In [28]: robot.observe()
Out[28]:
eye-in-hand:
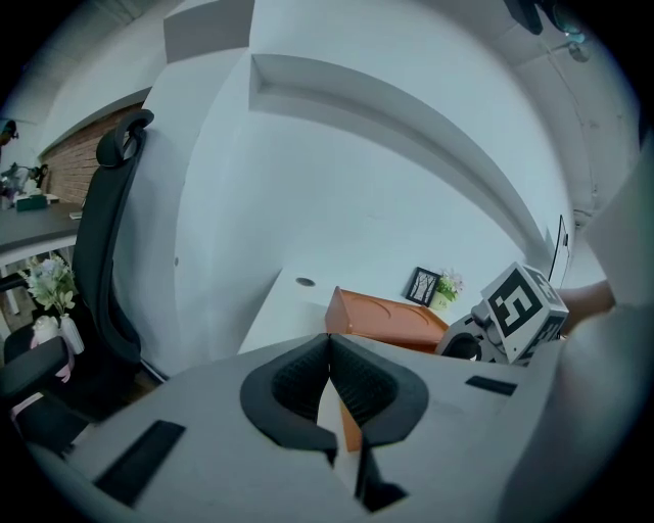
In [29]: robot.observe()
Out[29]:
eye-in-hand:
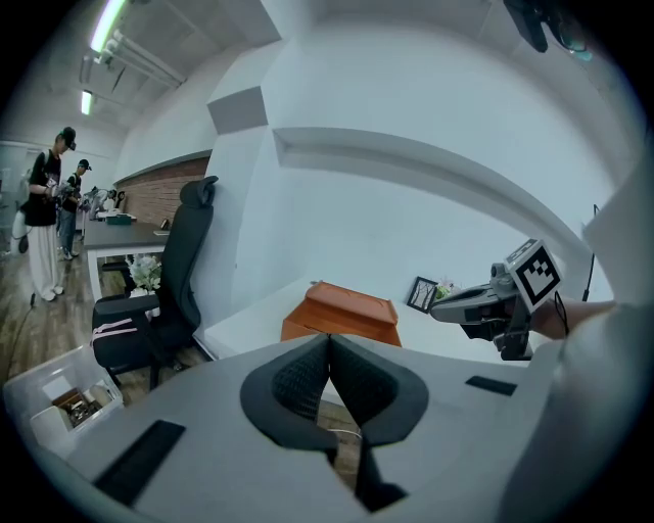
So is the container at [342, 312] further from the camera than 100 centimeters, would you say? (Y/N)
N
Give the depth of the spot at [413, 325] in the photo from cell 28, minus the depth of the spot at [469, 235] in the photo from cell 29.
-37.4 centimeters
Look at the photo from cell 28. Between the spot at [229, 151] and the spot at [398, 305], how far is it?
77.0 centimeters
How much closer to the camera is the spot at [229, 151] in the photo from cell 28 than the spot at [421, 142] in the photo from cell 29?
8.1 centimeters
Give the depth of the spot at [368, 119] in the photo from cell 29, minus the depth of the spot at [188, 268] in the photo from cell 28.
9.2 centimeters
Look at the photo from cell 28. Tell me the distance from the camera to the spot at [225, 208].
53.9 centimeters
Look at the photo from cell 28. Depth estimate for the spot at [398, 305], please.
36.3 centimeters
